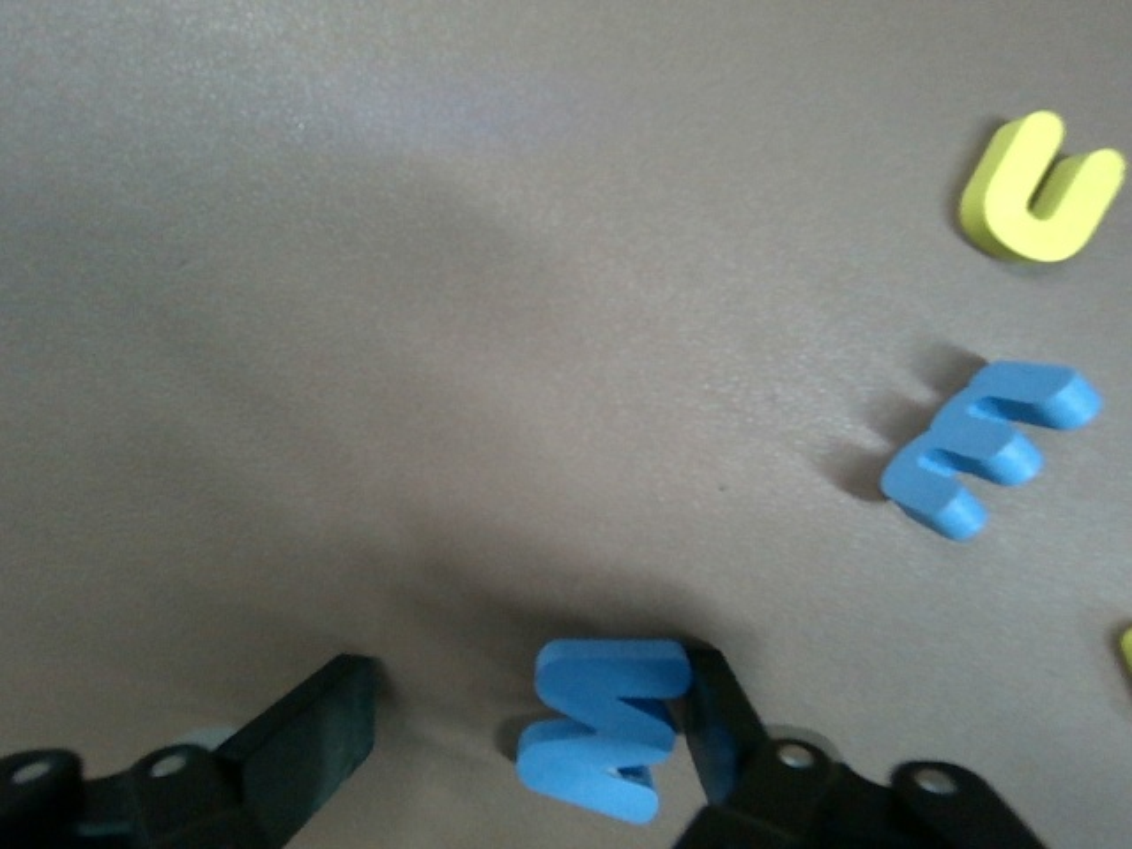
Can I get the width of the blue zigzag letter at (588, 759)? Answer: It measures about 2.7 cm.
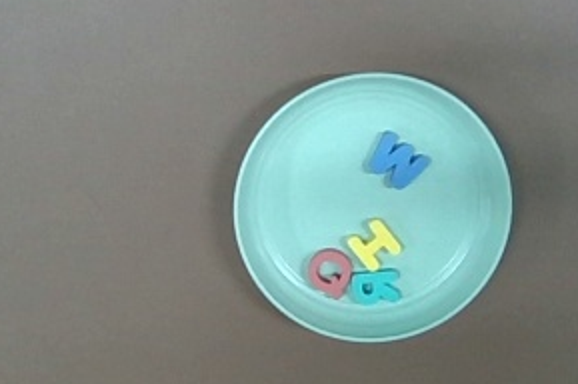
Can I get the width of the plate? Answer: It measures about 20.0 cm.
